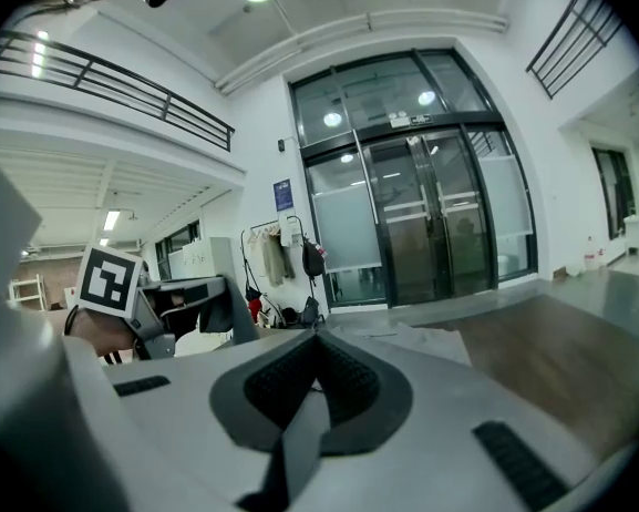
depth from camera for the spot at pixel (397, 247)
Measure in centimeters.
223.9 centimeters

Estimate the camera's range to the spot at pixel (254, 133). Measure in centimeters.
243.3 centimeters

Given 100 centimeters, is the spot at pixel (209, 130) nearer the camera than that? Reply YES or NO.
NO

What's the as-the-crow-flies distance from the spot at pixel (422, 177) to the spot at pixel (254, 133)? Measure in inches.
112.4 inches

